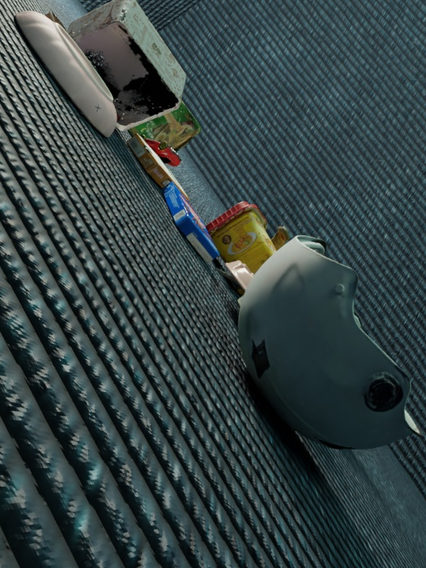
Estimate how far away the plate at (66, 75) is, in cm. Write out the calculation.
Edges: (25, 11), (113, 133)
Real size ≈ 20.1 cm
Size in pixels = sqrt((113 - 25)^2 + (133 - 11)^2) = 150 px
Focal length ≈ 720 px
Depth = focal length * real size / size in pixels = 720 * 20.1 / 150 = 96.5 cm
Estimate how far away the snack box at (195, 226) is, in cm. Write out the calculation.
Edges: (168, 182), (220, 262)
Real size ≈ 15.2 cm
Size in pixels = sqrt((220 - 168)^2 + (262 - 182)^2) = 95 px
Depth = focal length * real size / size in pixels = 720 * 15.2 / 95 = 115.2 cm
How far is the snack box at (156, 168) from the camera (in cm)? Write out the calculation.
Edges: (134, 135), (185, 196)
Real size ≈ 13.7 cm
Size in pixels = sqrt((185 - 134)^2 + (196 - 135)^2) = 80 px
Depth = focal length * real size / size in pixels = 720 * 13.7 / 80 = 123.3 cm
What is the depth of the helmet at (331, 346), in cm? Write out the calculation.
Edges: (285, 242), (385, 445)
Real size ≈ 25.1 cm
Size in pixels = sqrt((385 - 285)^2 + (445 - 242)^2) = 226 px
Depth = focal length * real size / size in pixels = 720 * 25.1 / 226 = 80.0 cm
